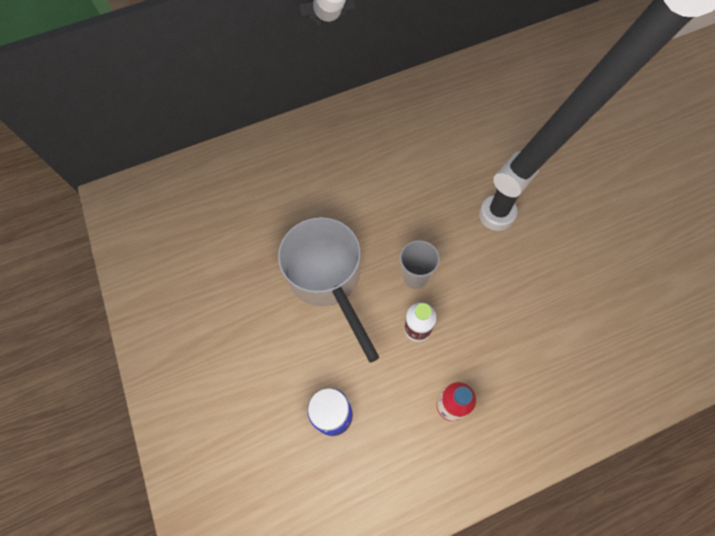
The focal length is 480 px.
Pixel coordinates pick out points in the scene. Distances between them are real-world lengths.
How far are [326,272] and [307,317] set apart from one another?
4.41 inches

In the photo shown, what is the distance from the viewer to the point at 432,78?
1286mm

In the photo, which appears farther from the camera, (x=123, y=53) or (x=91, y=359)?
(x=91, y=359)

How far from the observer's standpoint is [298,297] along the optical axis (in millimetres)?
1050

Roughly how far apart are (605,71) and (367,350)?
1.879 feet

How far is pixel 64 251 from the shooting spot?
6.415ft

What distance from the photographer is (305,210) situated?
113.9cm

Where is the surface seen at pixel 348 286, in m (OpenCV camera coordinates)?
(-0.019, 0.038, 0.993)

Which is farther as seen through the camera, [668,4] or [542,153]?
[542,153]

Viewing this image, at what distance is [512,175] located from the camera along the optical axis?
3.027 feet

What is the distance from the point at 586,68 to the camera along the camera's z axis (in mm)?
1281

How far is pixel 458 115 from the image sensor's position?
4.048 feet

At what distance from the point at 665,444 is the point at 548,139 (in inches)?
52.44

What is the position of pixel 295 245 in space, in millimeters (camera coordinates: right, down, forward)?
(-139, -51, 1068)

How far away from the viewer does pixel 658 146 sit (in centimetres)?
117.7

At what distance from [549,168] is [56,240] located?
6.217 ft

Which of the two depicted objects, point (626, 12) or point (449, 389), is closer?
point (449, 389)
